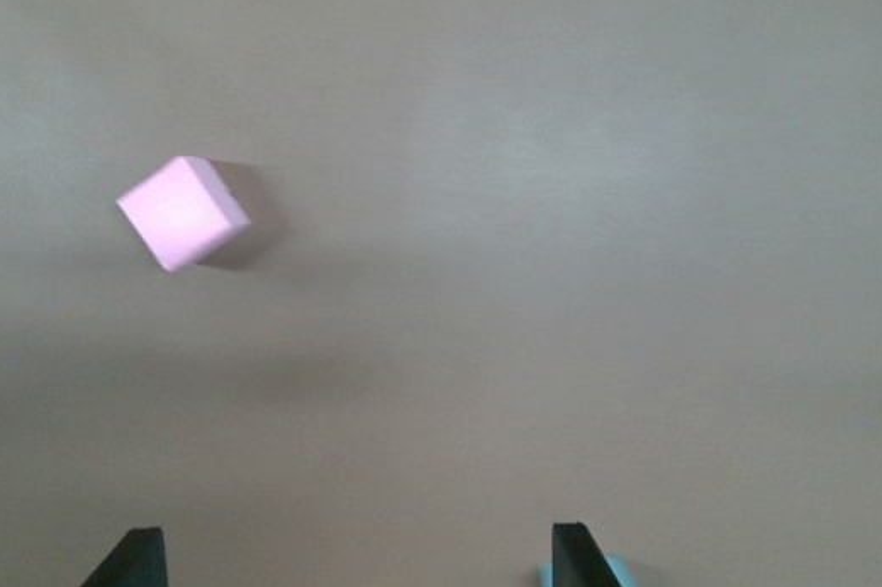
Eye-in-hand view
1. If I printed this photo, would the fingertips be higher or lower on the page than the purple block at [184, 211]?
Lower.
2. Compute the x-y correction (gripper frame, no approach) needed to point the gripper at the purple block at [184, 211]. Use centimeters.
Left 14.5 centimeters, then up 8.3 centimeters.
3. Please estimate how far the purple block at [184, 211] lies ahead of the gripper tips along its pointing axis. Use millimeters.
322 millimeters.
